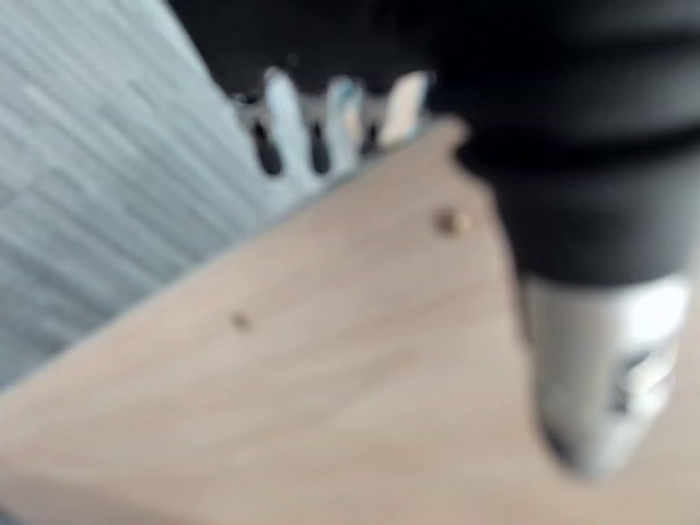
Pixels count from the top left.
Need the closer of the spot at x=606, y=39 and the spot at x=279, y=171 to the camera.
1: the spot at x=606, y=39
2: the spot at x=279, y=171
1

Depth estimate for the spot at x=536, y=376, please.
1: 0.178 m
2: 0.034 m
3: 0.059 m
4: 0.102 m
4

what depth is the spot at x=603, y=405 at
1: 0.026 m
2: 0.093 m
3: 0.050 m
2

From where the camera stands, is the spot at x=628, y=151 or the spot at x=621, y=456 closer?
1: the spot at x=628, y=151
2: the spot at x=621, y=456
1

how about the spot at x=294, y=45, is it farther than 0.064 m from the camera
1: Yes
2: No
1

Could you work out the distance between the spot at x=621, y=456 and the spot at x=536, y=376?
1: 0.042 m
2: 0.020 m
1

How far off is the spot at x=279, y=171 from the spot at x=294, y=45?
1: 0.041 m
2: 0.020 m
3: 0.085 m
3

